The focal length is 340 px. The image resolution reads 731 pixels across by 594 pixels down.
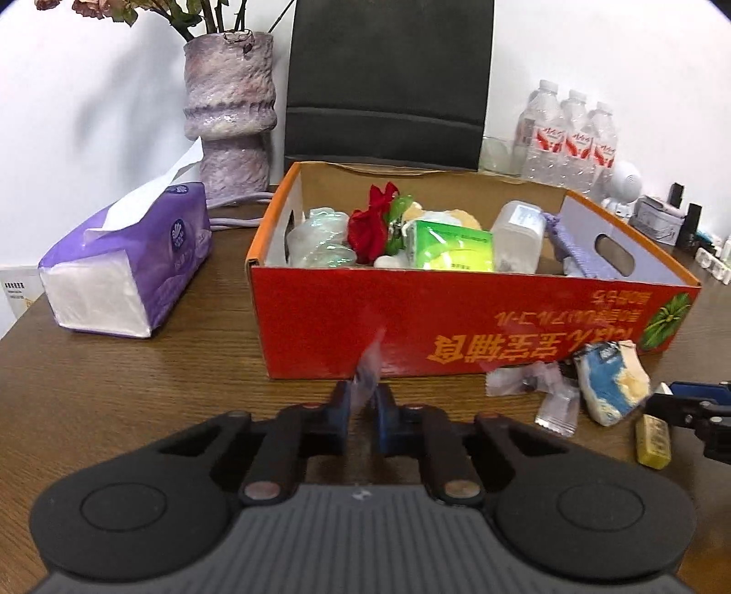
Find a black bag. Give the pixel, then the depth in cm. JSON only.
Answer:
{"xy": [389, 78], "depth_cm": 34.6}

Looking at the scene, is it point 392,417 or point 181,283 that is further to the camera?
point 181,283

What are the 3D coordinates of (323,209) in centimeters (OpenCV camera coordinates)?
(-2.9, -7.1, 24.0)

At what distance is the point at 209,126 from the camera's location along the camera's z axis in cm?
35.2

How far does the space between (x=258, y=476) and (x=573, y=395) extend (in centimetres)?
17.7

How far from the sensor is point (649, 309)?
0.170m

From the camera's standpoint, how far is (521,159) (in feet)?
1.514

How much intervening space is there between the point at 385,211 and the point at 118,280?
0.170 meters

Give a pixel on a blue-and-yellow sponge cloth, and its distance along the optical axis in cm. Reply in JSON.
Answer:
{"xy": [612, 384], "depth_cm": 16.3}

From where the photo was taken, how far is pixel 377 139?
387 millimetres

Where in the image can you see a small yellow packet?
(654, 441)

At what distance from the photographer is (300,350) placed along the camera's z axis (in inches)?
6.45

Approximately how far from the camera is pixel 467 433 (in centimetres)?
8.8

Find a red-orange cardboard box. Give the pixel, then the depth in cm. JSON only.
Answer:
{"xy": [457, 320], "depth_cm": 15.8}

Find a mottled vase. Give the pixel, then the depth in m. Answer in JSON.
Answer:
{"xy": [229, 114], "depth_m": 0.351}

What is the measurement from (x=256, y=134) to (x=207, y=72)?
115 millimetres

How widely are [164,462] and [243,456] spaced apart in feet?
0.076

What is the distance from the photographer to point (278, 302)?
145mm

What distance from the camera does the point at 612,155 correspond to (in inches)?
16.99

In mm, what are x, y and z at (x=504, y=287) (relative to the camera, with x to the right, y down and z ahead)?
(65, -9, 148)

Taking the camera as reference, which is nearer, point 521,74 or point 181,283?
point 181,283

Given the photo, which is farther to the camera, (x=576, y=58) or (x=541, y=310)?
(x=576, y=58)

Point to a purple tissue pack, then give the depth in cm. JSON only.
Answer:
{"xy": [124, 270], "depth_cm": 16.4}
